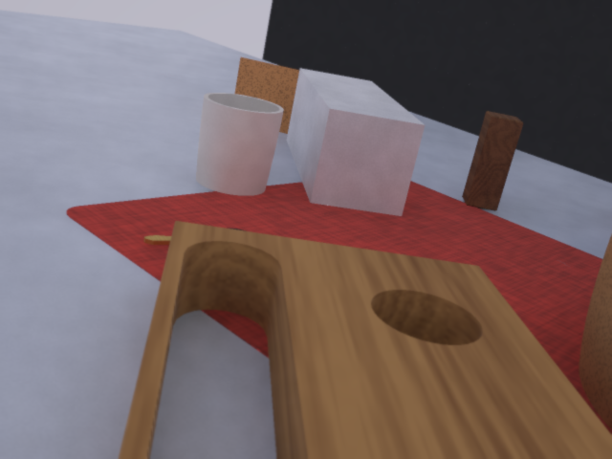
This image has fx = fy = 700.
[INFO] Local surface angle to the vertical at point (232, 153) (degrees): 3
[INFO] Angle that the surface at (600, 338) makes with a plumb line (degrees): 6
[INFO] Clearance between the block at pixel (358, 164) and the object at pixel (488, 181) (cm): 5
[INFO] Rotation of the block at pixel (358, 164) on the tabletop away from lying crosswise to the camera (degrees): 83
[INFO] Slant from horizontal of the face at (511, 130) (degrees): 90
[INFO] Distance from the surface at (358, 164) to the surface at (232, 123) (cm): 7
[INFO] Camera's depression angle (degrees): 20
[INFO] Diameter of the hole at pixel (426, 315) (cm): 4
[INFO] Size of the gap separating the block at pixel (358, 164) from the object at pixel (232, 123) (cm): 2
